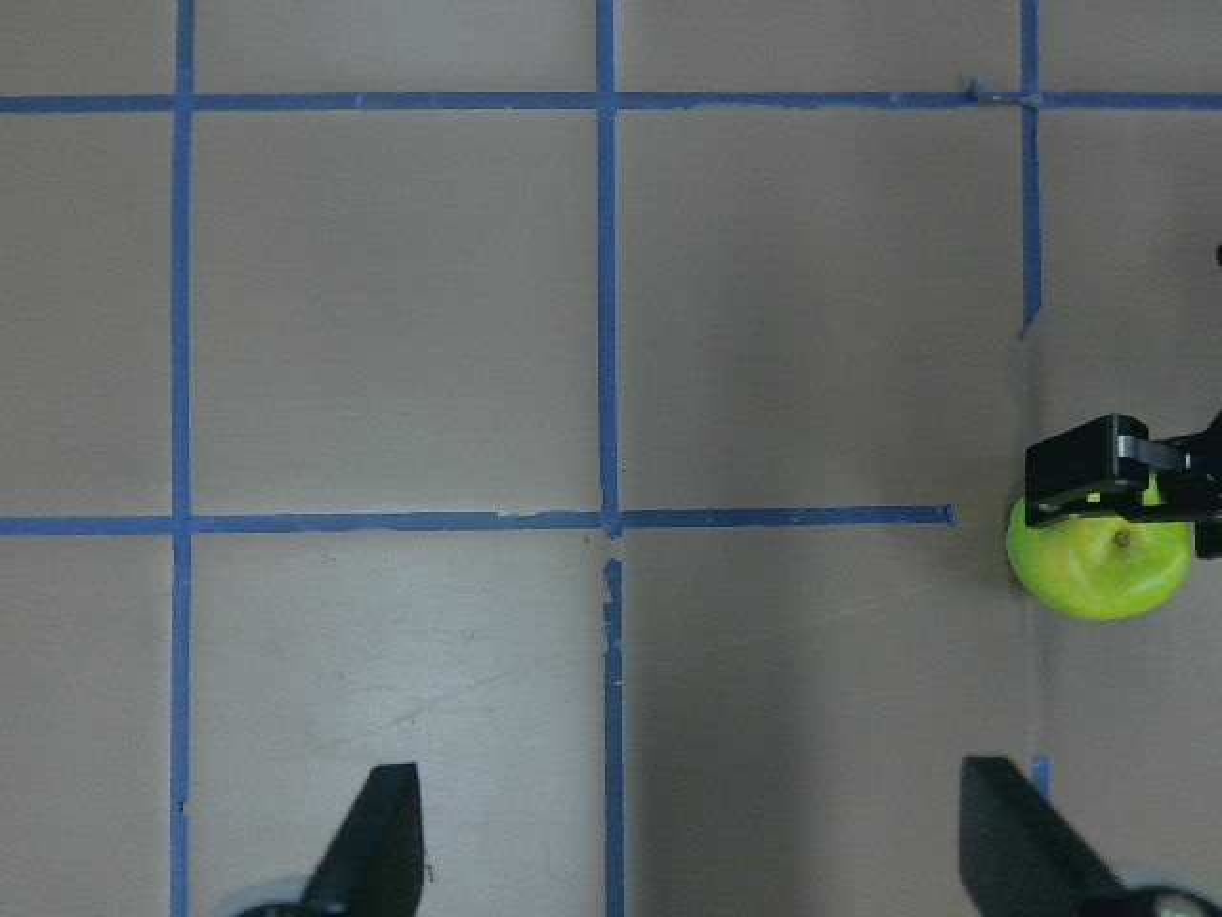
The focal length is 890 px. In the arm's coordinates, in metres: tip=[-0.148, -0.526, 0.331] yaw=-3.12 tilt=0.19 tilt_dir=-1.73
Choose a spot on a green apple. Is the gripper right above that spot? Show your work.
Green apple: at (1104, 568)
Spot straight below the gripper: (625, 608)
Gap right in the image ≈ 0.234 m
Gap up in the image ≈ 0.020 m
Image right, in the arm's axes = (cos(yaw), sin(yaw)) = (cos(-3.12), sin(-3.12)) = (-1.000, -0.022)
Image up, in the arm's axes = (-sin(yaw), cos(yaw)) = (0.022, -1.000)
Move = gap right * image right + gap up * image up = 0.234 * (-1.000, -0.022) + 0.020 * (0.022, -1.000) = (-0.234, -0.025) m
Goal = tip + move = (-0.148, -0.526) + (-0.234, -0.025) = (-0.382, -0.551) m
Length of the move = sqrt((-0.234)^2 + (-0.025)^2) = 0.235 m
Lined up (within 0.02 m)? 0.235 >= 0.02, so no
